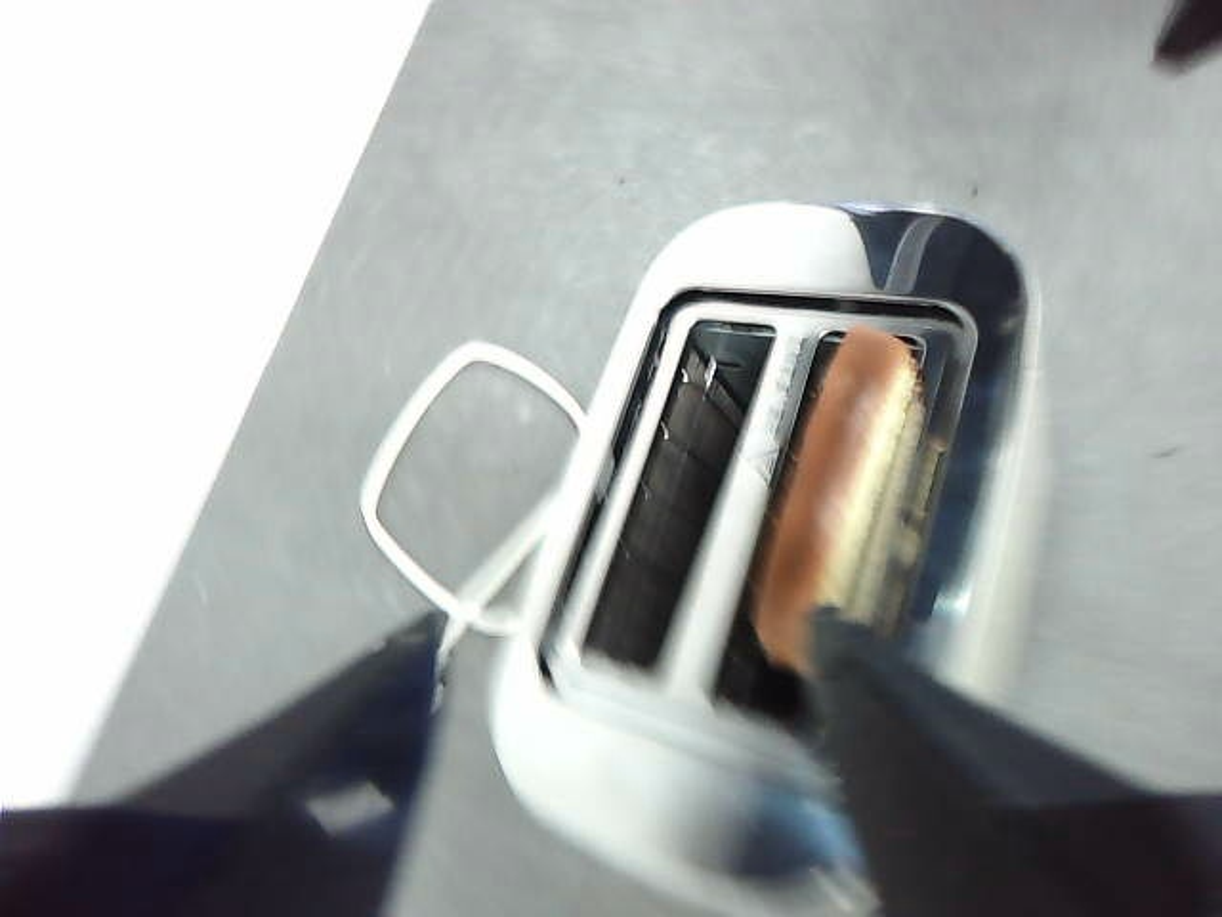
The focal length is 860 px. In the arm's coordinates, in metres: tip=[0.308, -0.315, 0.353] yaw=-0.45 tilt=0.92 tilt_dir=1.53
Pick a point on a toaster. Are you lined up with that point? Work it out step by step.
Toaster: pixel (762, 767)
Where the gripper would land if lowered vertically: (970, 805)
Gap right in the image ≈ 0.031 m (measured parallel to the ground, though from here the point appears left of the landing spot)
Gap up in the image ≈ -0.024 m (measured parallel to the ground, though from here the point appears above the landing spot)
Image right, in the arm's axes = (cos(yaw), sin(yaw)) = (cos(-0.45), sin(-0.45)) = (0.900, -0.435)
Image up, in the arm's axes = (-sin(yaw), cos(yaw)) = (0.435, 0.900)
Move = gap right · image right + gap up · image up = 0.031 · (0.900, -0.435) + (-0.024) · (0.435, 0.900) = (0.017, -0.035) m
Target = tip + move = (0.308, -0.315) + (0.017, -0.035) = (0.325, -0.350) m
Distance to move = √(0.017² + (-0.035)²) = 0.039 m
Lined up (within 0.02 m)? 0.039 ≥ 0.02, so no
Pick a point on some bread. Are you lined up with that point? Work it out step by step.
Bread: pixel (841, 488)
Where the gripper would land if lowered vertically: (970, 805)
Gap right in the image ≈ 0.010 m (measured parallel to the ground, though from here the point appears left of the landing spot)
Gap up in the image ≈ 0.067 m
Image right, in the arm's axes = (cos(yaw), sin(yaw)) = (cos(-0.45), sin(-0.45)) = (0.900, -0.435)
Image up, in the arm's axes = (-sin(yaw), cos(yaw)) = (0.435, 0.900)
Move = gap right · image right + gap up · image up = 0.010 · (0.900, -0.435) + 0.067 · (0.435, 0.900) = (0.038, 0.056) m
Target = tip + move = (0.308, -0.315) + (0.038, 0.056) = (0.346, -0.259) m
Distance to move = √(0.038² + 0.056²) = 0.068 m
Lined up (within 0.02 m)? 0.068 ≥ 0.02, so no
